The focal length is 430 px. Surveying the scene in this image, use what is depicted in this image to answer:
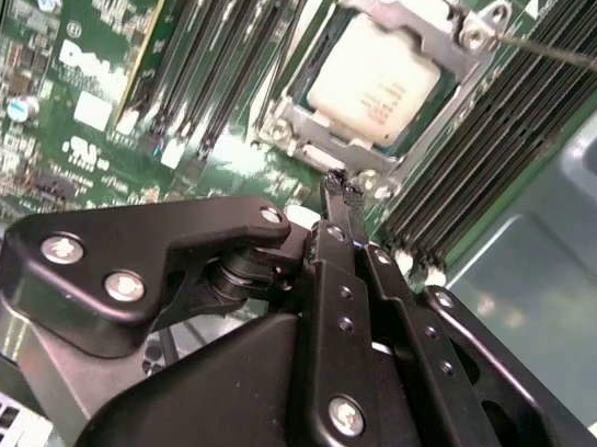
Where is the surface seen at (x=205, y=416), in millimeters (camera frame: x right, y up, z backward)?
(-13, -27, -60)

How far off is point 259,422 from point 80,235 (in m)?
0.043

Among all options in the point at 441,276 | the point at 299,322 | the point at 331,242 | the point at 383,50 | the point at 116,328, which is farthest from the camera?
the point at 441,276

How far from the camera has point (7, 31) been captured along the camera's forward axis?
6.56 inches

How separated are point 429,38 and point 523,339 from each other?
0.402 feet

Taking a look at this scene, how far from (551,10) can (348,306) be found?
0.152 meters

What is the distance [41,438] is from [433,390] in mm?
204

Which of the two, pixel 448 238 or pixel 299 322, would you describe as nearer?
pixel 299 322

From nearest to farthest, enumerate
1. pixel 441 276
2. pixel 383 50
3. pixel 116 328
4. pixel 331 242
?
pixel 116 328 < pixel 331 242 < pixel 383 50 < pixel 441 276

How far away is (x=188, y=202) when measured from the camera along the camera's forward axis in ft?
0.334

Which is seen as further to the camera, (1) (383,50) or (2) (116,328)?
(1) (383,50)

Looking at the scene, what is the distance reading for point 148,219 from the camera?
0.289 feet

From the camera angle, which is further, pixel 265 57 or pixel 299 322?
pixel 265 57

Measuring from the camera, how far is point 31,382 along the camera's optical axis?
0.069m

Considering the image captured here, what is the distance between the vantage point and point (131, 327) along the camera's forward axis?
2.62 inches

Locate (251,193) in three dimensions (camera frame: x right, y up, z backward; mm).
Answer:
(-22, 14, -204)

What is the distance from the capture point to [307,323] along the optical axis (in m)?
0.083

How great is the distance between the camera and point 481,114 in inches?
7.27

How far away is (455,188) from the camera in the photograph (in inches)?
7.93

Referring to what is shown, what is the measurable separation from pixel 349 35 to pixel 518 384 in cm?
12.9

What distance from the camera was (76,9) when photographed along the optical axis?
0.535ft

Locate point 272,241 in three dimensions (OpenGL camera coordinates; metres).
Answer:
(-0.007, -0.005, -0.111)

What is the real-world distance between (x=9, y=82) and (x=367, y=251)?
15.8 cm
